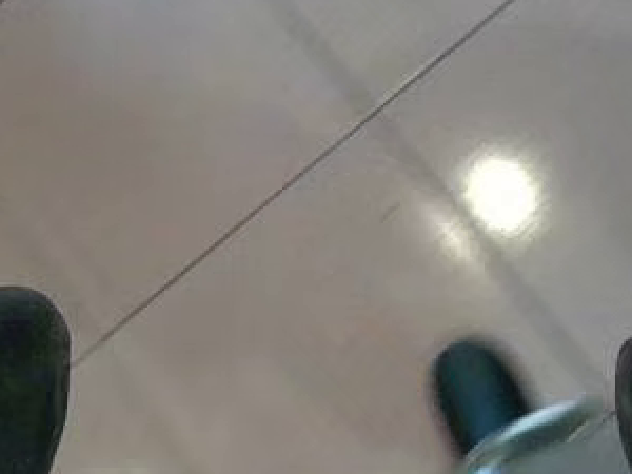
Query: Along the viewing direction, how far away is the surface at (392,207), in centimeters? No need to be exact. Answer in a sentence.
Result: From the look of it, the surface at (392,207) is 69 centimetres from the camera.
Query: Let me know the depth of the surface at (481,274). In centimeters, please. No need to be exact. Answer in a sentence.
Result: In this image, the depth of the surface at (481,274) is roughly 68 centimetres.
Query: Compute the depth of the surface at (274,456) in camera coordinates. In centimeters, please. No need to be exact. Answer in a sentence.
Result: From the viewpoint of this photo, the surface at (274,456) is 69 centimetres away.
Query: In three-dimensional space, how far apart are the surface at (485,348) and the surface at (481,274), in centimeters? No need to be exact. Answer in a sentence.
Result: The direct distance between the surface at (485,348) and the surface at (481,274) works out to 6 centimetres.
Query: How far off is the surface at (485,348) from whoever took this picture, in centimeters? No need to be exact. Answer in a sentence.
Result: The distance between the camera and the surface at (485,348) comes out to 67 centimetres.
Query: depth of the surface at (464,390)
In centimeters, please. No need to be exact. Answer in a sentence.
Result: Along the camera's viewing axis, the surface at (464,390) is 65 centimetres out.
Query: How far back from the lens is the surface at (108,279), in centimeters? No need to be exact. Answer in a sentence.
Result: The camera is separated from the surface at (108,279) by 74 centimetres.
Query: How far does the camera sit from the surface at (525,314), in centimeters? No need to be exact. Answer in a sentence.
Result: The image puts the surface at (525,314) at a depth of 67 centimetres.
